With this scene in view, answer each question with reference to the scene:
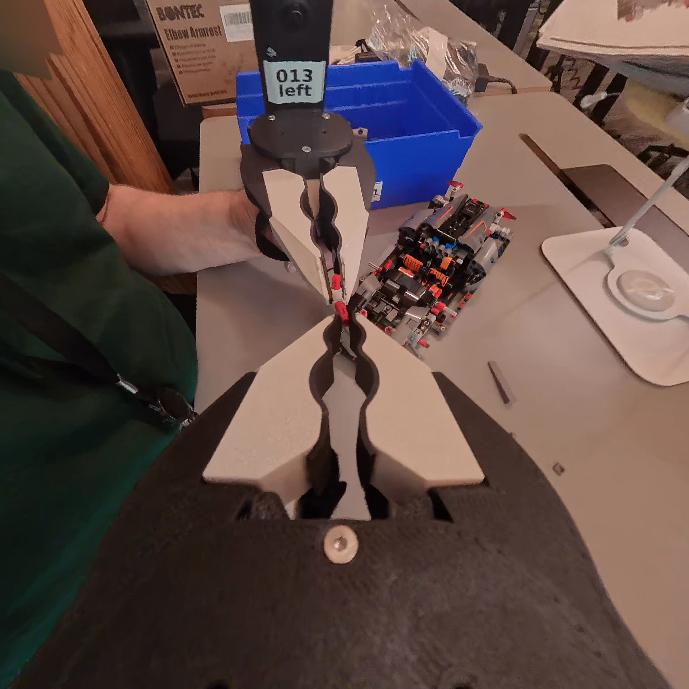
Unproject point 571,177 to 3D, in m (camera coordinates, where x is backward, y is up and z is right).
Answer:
(-0.486, 0.280, 0.382)

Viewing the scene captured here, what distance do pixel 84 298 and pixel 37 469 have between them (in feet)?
0.366

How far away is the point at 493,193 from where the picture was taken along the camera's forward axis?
46.1 cm

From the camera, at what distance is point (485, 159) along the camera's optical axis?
506 millimetres

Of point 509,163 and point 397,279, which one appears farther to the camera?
point 509,163

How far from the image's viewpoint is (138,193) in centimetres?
32.3

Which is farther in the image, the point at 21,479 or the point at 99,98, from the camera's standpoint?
the point at 99,98

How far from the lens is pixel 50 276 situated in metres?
0.190

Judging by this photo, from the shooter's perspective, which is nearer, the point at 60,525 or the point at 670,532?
the point at 60,525

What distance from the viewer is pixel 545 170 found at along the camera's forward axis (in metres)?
0.495

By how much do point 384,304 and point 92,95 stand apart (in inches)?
21.73

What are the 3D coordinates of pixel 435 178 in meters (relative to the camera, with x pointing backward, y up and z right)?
(-0.408, 0.235, 0.128)

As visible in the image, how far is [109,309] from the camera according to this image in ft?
0.706

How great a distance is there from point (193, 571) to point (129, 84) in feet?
3.396

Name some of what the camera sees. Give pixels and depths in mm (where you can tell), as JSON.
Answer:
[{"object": "red pin", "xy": [341, 311]}, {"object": "partly built Lego car", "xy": [448, 261], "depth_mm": 320}]

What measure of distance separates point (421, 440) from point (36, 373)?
0.217m

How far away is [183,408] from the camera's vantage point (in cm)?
24.2

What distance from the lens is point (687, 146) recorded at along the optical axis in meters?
0.254
